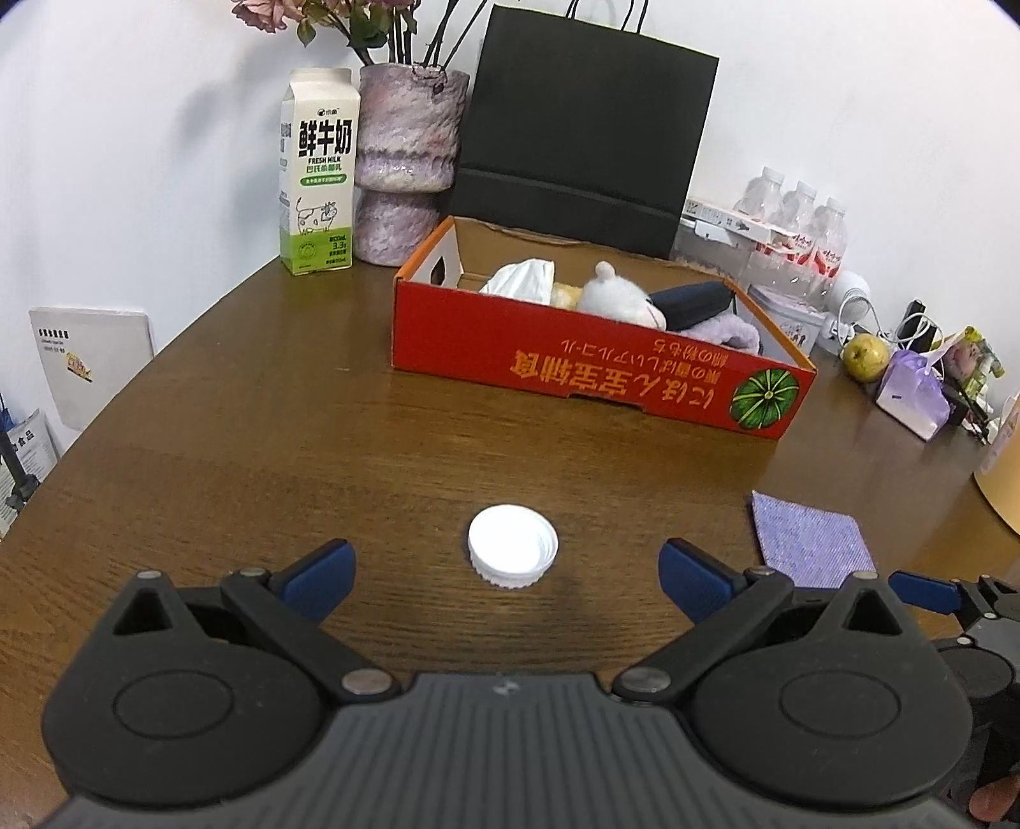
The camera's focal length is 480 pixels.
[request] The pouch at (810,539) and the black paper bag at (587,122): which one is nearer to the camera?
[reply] the pouch
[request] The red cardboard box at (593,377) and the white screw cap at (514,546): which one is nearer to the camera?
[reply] the white screw cap
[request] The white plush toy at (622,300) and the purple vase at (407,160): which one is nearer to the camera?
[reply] the white plush toy
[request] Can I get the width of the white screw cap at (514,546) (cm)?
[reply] 4.2 cm
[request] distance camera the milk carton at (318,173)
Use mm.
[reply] 417 mm
